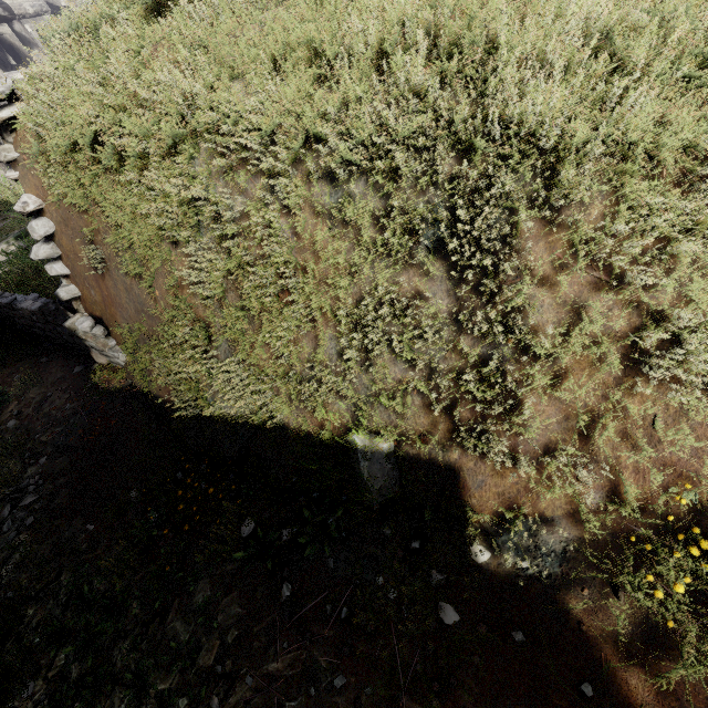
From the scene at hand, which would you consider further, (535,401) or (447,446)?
(447,446)

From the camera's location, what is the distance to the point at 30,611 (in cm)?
297

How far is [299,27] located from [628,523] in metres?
3.85

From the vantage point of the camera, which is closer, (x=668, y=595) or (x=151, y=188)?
(x=668, y=595)

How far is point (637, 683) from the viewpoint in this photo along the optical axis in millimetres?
1701

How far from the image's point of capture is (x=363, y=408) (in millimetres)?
2652

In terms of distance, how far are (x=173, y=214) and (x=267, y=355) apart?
1426 millimetres

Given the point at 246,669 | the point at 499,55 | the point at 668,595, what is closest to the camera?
the point at 668,595

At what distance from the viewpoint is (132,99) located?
9.10ft

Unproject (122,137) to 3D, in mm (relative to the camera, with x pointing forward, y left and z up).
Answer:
(3012, 1972, 1840)

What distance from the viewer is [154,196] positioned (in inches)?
115

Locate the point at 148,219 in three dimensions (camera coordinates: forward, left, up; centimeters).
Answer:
(305, 177, 116)

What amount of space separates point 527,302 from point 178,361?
2934 mm

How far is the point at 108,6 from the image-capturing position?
2916 mm

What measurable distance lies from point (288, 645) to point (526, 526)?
5.64ft

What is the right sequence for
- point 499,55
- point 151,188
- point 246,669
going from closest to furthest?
point 499,55 < point 246,669 < point 151,188

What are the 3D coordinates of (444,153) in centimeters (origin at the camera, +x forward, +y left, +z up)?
(218, -55, 124)

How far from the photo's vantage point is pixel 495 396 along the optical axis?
2.35 metres

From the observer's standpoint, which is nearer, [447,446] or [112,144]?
[447,446]

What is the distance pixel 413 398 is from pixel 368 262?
1036 mm

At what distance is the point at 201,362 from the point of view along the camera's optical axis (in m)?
3.15

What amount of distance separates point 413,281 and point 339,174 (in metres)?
0.91

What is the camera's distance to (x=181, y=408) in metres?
3.68
